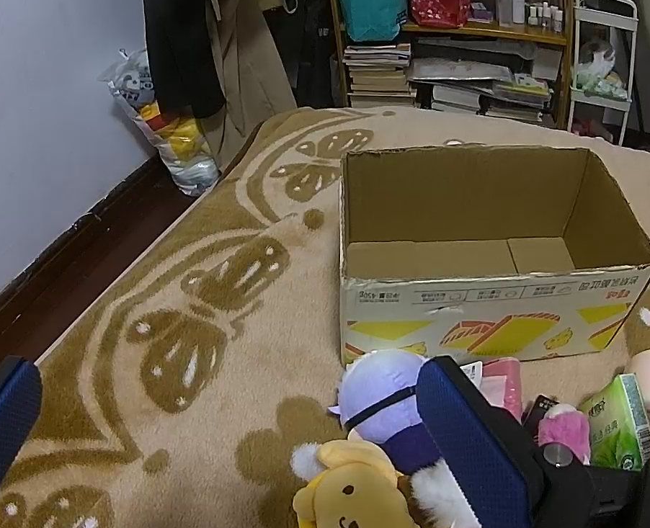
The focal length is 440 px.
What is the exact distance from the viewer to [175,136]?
1.188m

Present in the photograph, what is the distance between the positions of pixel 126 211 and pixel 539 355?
1261 mm

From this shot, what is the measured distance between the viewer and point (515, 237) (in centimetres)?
43.0

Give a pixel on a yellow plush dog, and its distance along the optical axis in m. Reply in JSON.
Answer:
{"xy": [362, 522], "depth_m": 0.219}

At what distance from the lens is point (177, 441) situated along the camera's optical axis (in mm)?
305

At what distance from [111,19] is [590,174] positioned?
1.249 meters

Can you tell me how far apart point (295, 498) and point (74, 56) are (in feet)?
3.917

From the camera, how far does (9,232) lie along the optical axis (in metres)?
0.927

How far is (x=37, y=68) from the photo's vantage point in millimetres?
873

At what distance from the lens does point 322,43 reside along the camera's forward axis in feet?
4.027

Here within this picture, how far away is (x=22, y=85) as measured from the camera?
847 mm

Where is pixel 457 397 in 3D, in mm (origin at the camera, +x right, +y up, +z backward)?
(30, -29, -93)

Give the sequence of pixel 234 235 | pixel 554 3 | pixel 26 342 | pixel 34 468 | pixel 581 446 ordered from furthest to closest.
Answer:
1. pixel 554 3
2. pixel 26 342
3. pixel 234 235
4. pixel 34 468
5. pixel 581 446

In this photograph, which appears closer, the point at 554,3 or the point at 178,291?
the point at 178,291

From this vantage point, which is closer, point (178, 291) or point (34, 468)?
point (34, 468)

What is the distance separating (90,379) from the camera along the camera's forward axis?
1.164 ft

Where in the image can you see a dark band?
(374, 410)

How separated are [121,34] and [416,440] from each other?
129.4 centimetres

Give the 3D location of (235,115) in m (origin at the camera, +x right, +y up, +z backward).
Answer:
(-0.253, 0.434, -1.232)
